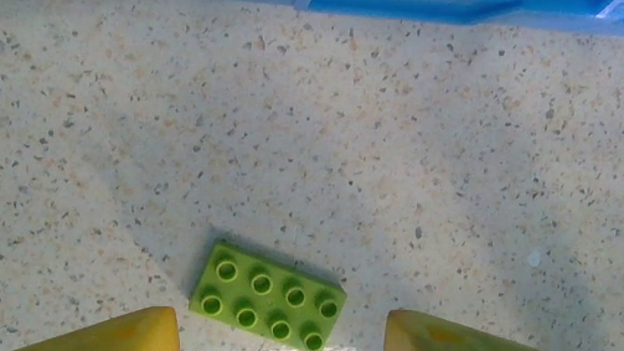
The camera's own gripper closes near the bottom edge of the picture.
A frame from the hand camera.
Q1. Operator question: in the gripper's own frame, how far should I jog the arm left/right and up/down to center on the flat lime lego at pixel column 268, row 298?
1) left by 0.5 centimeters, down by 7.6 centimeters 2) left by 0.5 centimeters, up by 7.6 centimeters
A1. 1) left by 0.5 centimeters, down by 7.6 centimeters

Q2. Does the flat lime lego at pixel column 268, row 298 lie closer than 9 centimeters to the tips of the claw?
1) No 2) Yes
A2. 1) No

